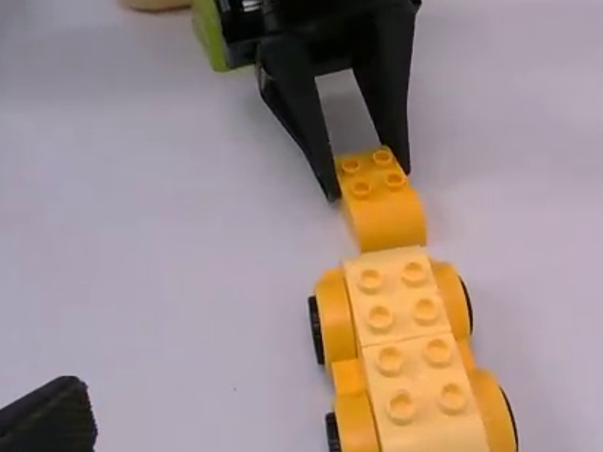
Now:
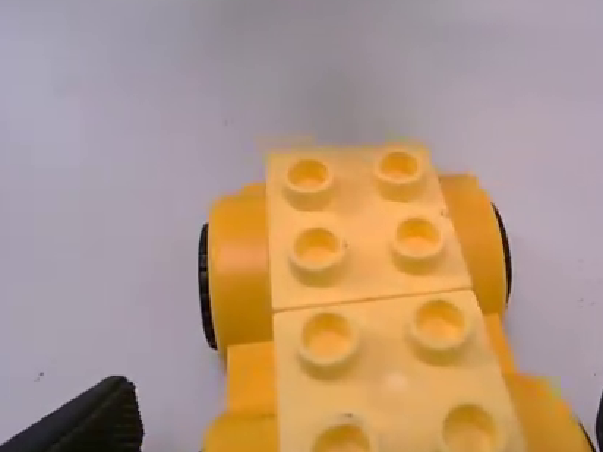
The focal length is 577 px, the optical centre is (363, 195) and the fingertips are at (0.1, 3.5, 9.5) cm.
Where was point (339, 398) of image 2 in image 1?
[397, 383]
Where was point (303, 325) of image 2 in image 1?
[378, 353]
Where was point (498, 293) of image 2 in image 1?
[465, 328]
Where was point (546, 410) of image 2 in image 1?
[485, 384]
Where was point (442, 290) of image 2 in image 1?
[438, 333]
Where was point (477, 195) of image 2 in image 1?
[453, 276]
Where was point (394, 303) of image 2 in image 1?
[417, 340]
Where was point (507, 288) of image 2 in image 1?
[470, 325]
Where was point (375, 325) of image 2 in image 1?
[409, 351]
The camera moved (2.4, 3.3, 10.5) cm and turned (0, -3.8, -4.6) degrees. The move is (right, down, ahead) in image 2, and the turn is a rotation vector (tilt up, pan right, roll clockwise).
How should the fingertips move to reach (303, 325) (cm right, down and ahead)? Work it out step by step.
Same point in image 1: (378, 353)
Lens distortion: small
Without the rotation = (378, 353) rotated by (0, 3.8, 4.6) degrees = (404, 356)
Disparity in x = 404 - 303 = 101 px
Pixels from centre = 404 - 363 = 41 px
Depth = (focal length * move right - pixels from centre * move ahead) / disparity = (577 * 2.4 - 41 * 10.5) / 101 = (1384.8 - 430.5) / 101 = 954.3 / 101 = 9.4 cm
Right of the camera = (x - centre x) * depth / focal length = (303 - 363) * 9.4 / 577 = -1.0 cm
Down from the camera = (y - centre y) * depth / focal length = (325 - 195) * 9.4 / 577 = 2.1 cm
From the fingertips = (right, down, depth) - fingertips = (-1.0, 2.1, 9.4) - (0.1, 3.5, 9.5) = (-1.1, -1.4, -0.1) cm
If I closed now, would that point be between the fingertips? maybe
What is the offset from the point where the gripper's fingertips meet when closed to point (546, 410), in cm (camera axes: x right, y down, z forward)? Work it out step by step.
Same point in image 1: (485, 384)
Lens distortion: small, but the point shifts too little to triangulate reliably
Estimated depth: about 8.4 cm
Right of the camera = (x - centre x) * depth / focal length = (546 - 363) * 8.4 / 577 = 2.7 cm
Down from the camera = (y - centre y) * depth / focal length = (410 - 195) * 8.4 / 577 = 3.1 cm
From the fingertips = (right, down, depth) - fingertips = (2.7, 3.1, 8.4) - (0.1, 3.5, 9.5) = (2.6, -0.4, -1.1) cm
If I closed now, would that point be between the fingertips? maybe
